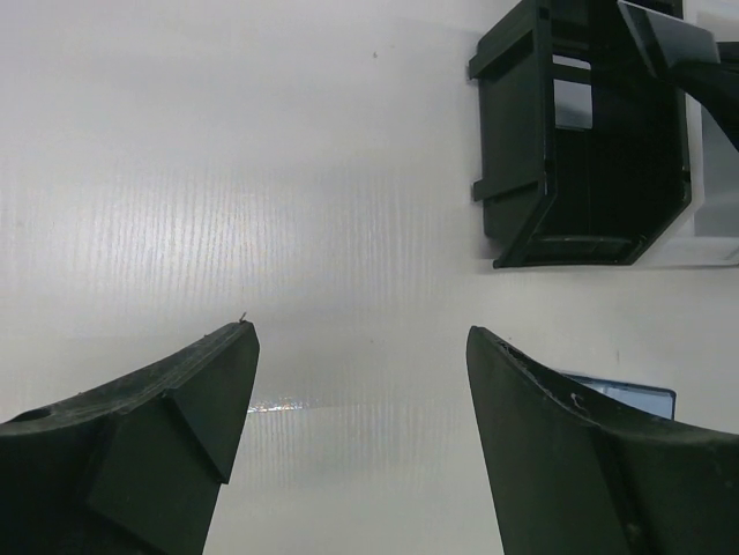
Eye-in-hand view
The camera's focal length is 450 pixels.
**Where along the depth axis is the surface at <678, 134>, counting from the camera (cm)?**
29.4 cm

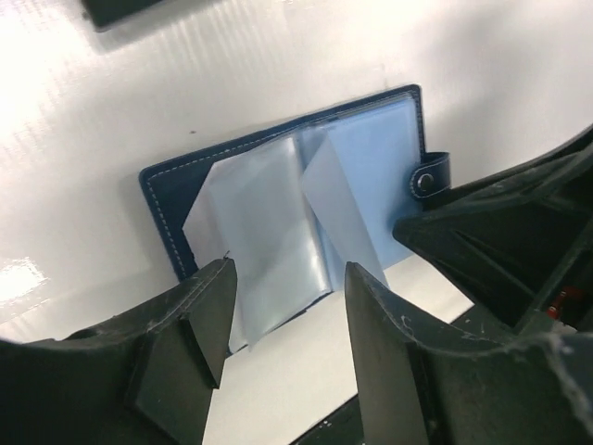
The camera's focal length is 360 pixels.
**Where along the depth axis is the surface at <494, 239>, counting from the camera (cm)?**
16.9 cm

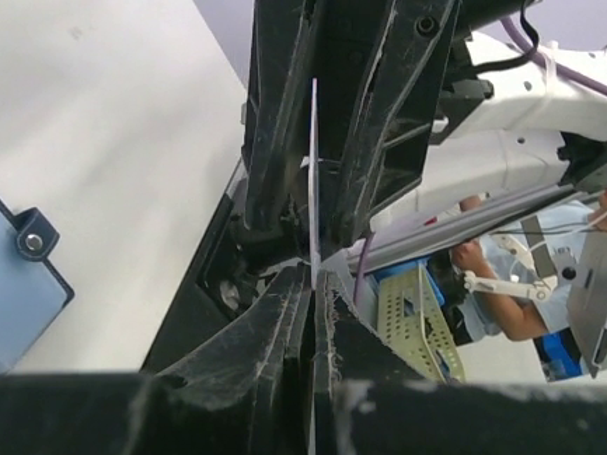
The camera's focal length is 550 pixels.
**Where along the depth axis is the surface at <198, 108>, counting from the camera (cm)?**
60.8 cm

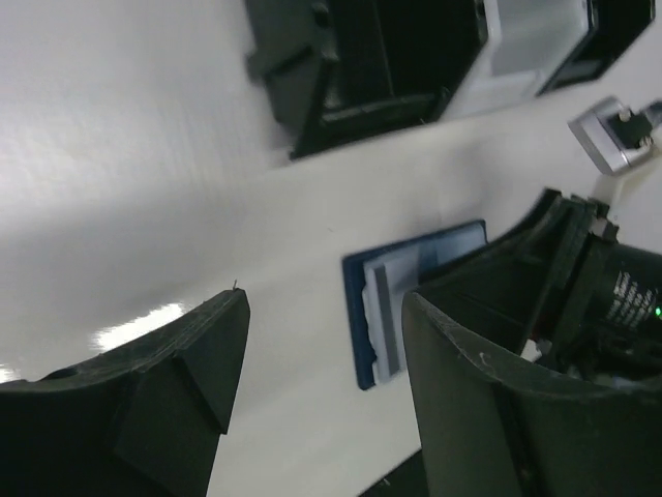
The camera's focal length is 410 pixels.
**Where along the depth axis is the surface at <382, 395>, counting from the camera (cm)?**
31.9 cm

